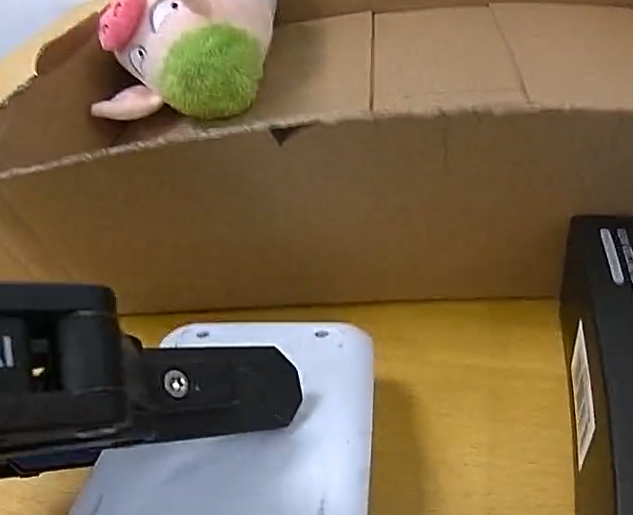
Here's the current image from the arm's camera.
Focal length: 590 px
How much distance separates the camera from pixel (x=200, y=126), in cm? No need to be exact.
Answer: 35 centimetres or so.
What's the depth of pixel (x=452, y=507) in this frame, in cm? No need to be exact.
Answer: Somewhere near 15 centimetres.
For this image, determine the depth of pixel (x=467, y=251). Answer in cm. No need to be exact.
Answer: Around 18 centimetres.
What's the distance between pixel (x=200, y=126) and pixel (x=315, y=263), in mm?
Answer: About 187 millimetres, straight-line.
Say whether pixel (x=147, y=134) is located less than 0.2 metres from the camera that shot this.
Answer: no
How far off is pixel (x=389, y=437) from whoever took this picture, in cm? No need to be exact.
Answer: Estimated at 17 centimetres.
